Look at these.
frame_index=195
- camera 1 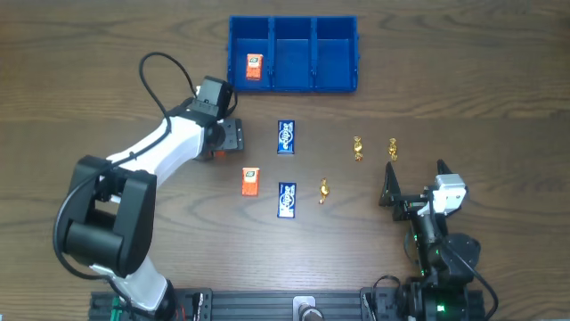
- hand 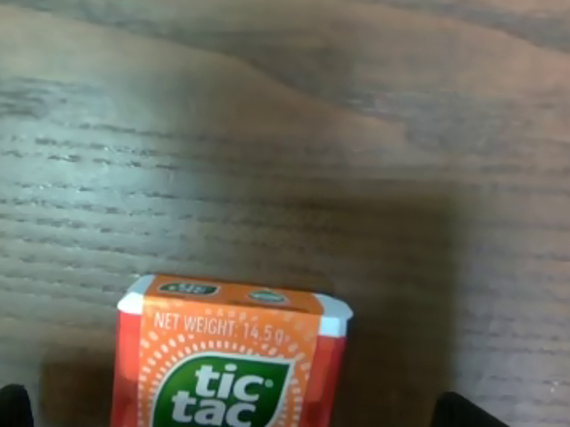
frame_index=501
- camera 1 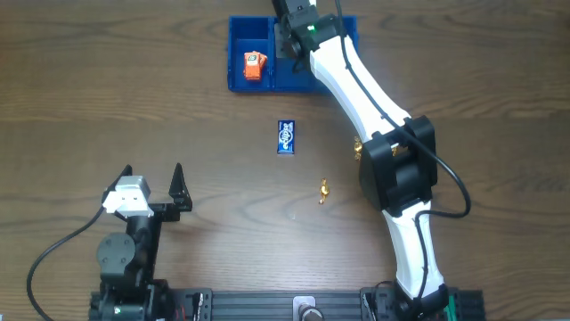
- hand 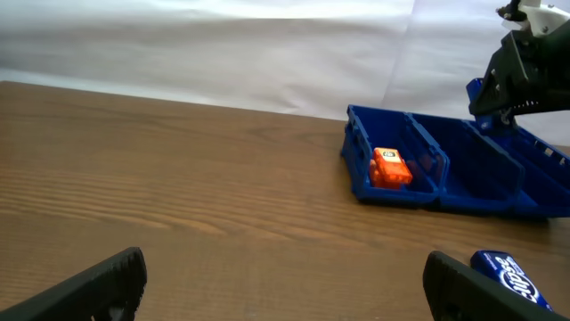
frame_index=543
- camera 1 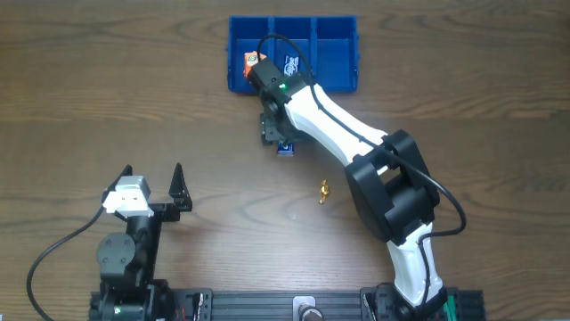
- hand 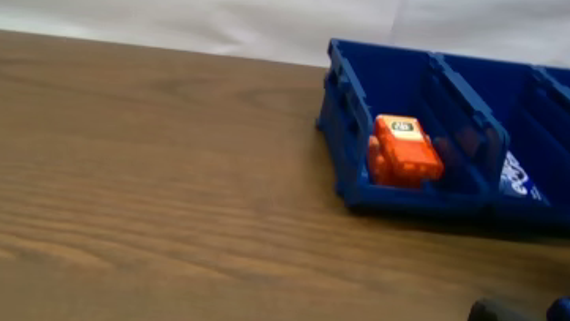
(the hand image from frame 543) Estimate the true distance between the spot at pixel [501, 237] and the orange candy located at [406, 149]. approx. 3.8 inches
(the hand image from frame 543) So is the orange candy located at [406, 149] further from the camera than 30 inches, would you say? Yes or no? no
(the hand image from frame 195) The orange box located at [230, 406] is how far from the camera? approx. 3.4 inches
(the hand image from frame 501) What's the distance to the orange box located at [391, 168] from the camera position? approx. 15.4 inches
